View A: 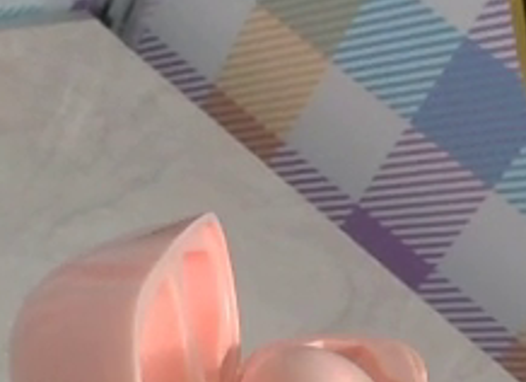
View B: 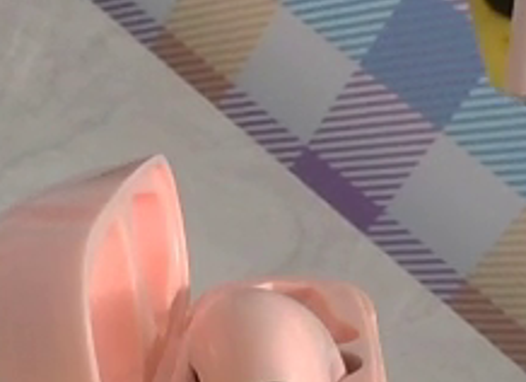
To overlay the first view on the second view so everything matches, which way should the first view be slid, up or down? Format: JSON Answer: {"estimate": "up"}
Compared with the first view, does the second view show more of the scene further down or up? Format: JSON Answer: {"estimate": "down"}
